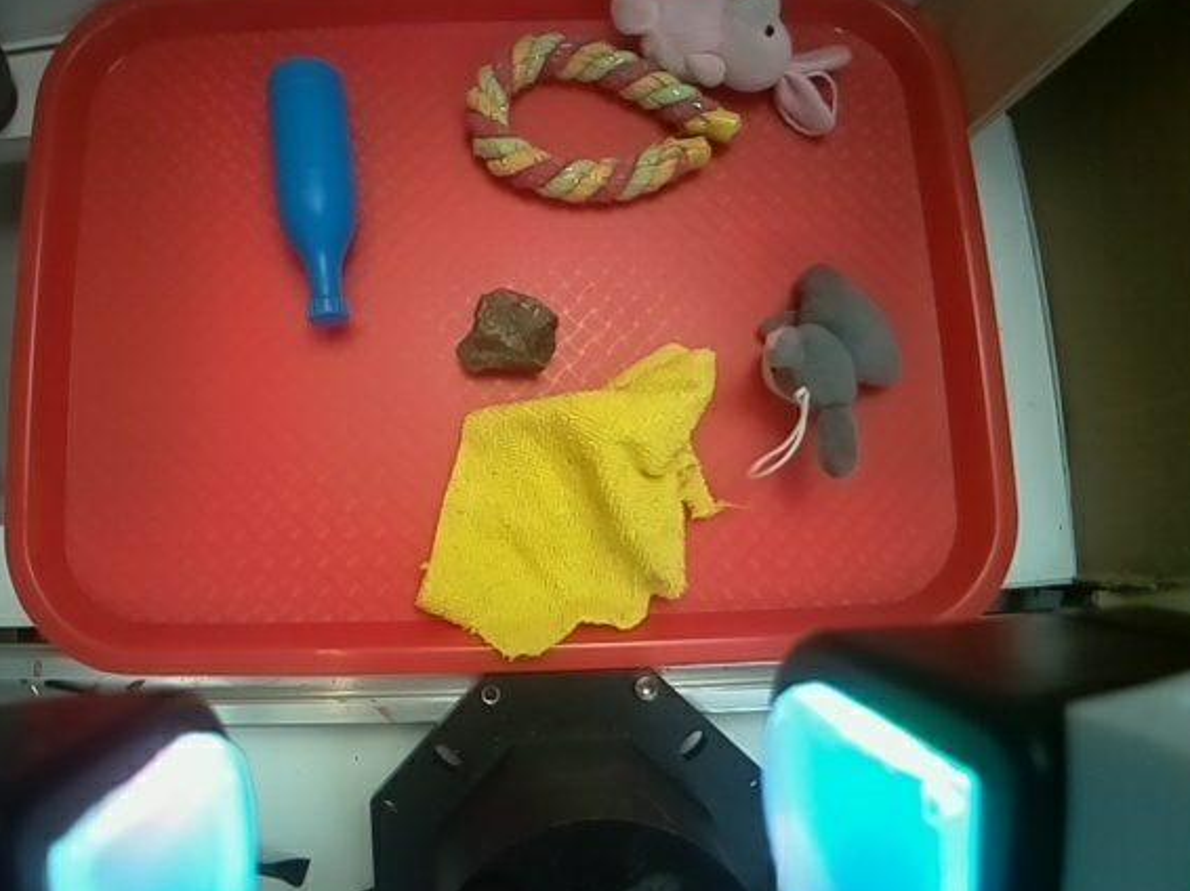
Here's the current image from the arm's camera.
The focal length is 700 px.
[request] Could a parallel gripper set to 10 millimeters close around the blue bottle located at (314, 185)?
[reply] no
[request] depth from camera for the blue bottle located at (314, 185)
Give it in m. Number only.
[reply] 0.278
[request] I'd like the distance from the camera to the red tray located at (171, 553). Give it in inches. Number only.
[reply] 11.3
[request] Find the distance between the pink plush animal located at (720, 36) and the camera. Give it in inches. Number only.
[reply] 11.7
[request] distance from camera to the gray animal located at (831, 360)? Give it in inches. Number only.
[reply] 10.4
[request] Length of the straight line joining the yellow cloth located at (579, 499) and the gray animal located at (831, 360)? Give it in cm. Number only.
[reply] 11.2
